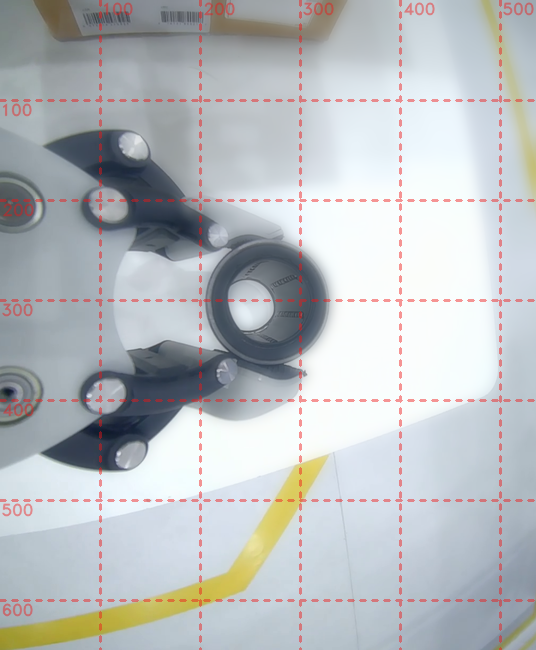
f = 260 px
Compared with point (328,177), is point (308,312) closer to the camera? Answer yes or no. Yes.
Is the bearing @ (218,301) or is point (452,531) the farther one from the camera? point (452,531)
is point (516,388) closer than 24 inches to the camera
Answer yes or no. No.
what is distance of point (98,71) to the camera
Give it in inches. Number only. 6.9
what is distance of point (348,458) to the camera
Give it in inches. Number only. 37.1
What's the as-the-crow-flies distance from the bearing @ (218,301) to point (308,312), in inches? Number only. 1.4
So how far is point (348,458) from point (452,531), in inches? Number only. 30.1
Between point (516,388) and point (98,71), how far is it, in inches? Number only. 70.2
